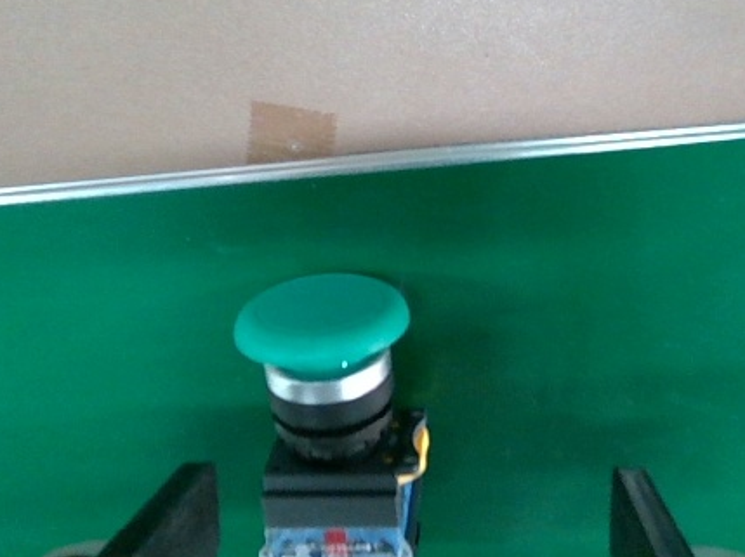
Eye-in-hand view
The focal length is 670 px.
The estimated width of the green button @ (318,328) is 38 mm.
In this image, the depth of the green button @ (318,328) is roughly 149 mm.
